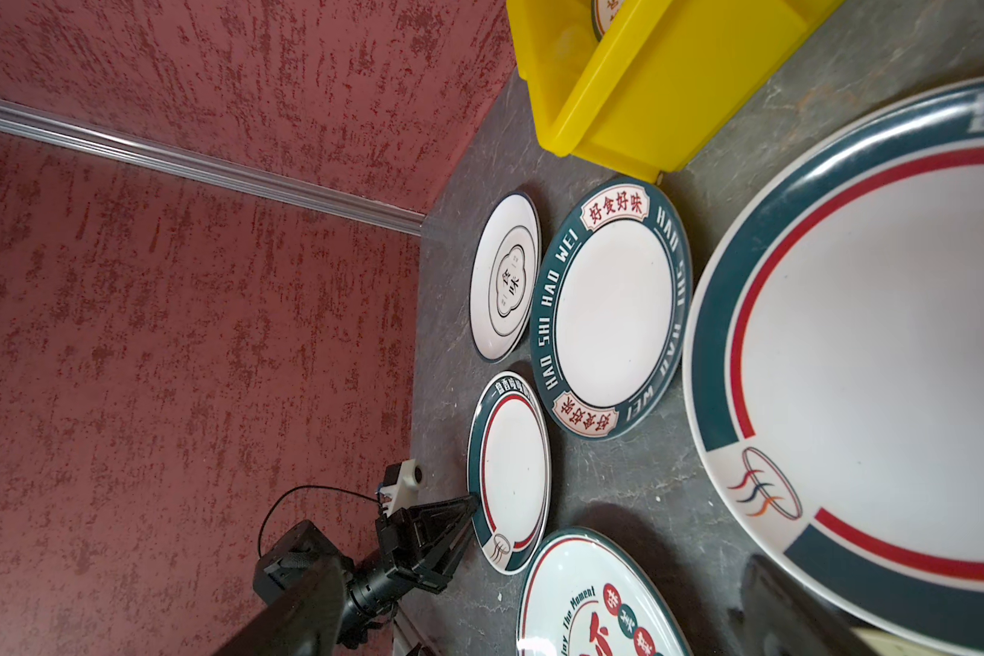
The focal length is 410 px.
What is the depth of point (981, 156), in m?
0.138
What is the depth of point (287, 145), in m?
0.709
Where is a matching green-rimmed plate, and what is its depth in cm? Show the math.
Location: (915, 376)
Opposite edges: (902, 101), (902, 635)
Apparent size = 635 - 101 = 534 px
True size ≈ 18.0 cm
Distance from the camera = focal length · true size / apparent size = 410 · 18.0 / 534 = 13.8 cm
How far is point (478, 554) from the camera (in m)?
0.480
